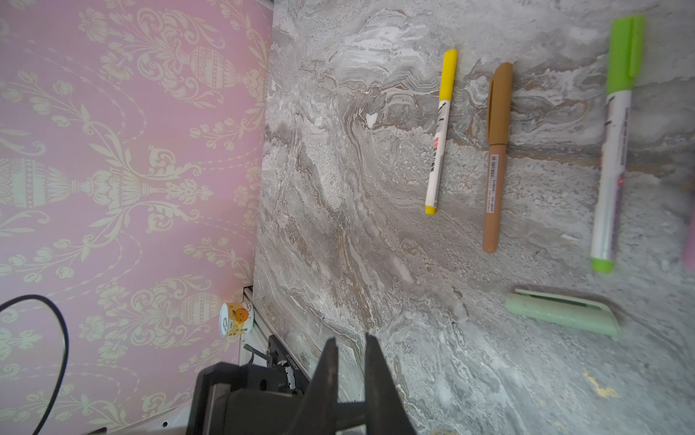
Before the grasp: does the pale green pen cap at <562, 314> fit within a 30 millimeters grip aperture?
Yes.
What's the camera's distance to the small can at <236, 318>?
The camera is 0.598 meters from the small can at <236, 318>.
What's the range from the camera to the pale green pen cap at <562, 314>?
Depth: 0.158 meters.
